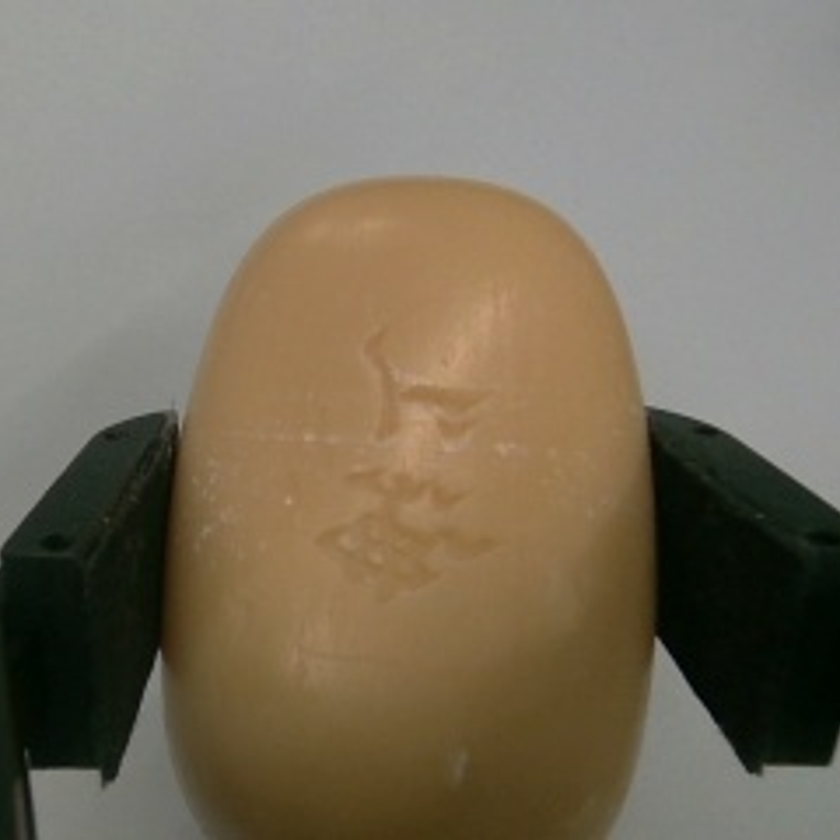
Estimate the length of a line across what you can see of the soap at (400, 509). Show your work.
Actual span ≈ 5.3 cm
Endpoints: (173, 509), (649, 509)
Span in the image = 649 - 173 = 476 px
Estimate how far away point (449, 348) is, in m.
0.083
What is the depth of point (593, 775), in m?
0.076
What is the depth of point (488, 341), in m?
0.083
